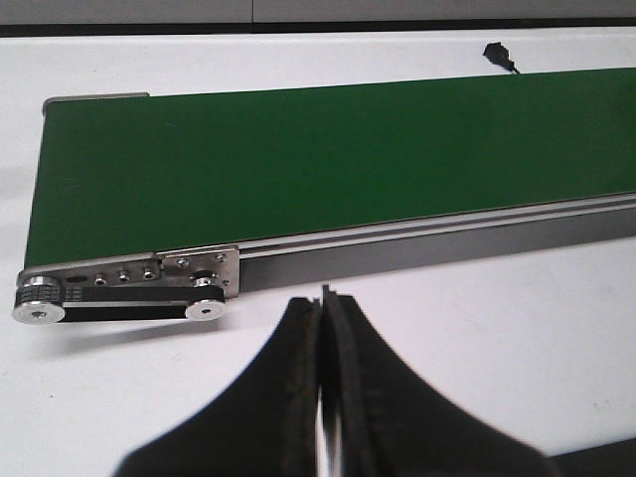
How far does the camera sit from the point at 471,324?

15.1 inches

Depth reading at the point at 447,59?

23.2 inches

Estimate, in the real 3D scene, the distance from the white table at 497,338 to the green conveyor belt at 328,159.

7.5 inches

